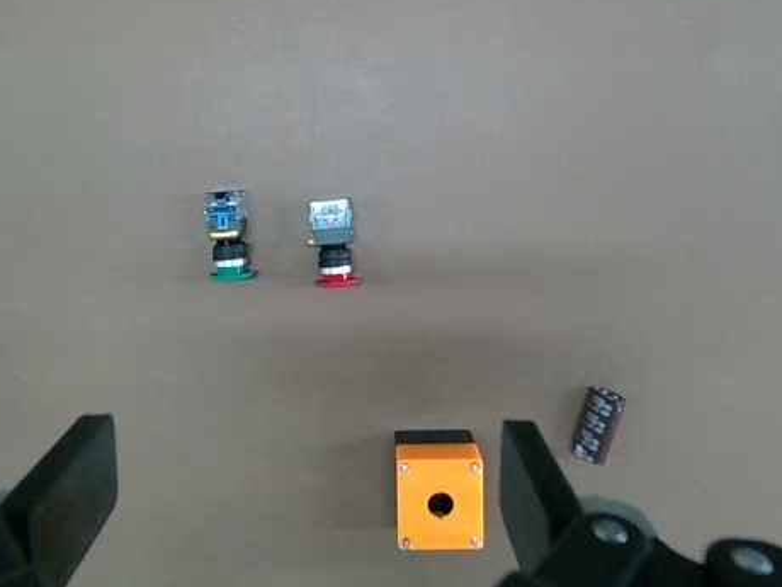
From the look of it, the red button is 23 inches from the camera.
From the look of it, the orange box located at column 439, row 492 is 22 inches from the camera.
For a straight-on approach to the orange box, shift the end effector 3 inches to the right and 9 inches down.
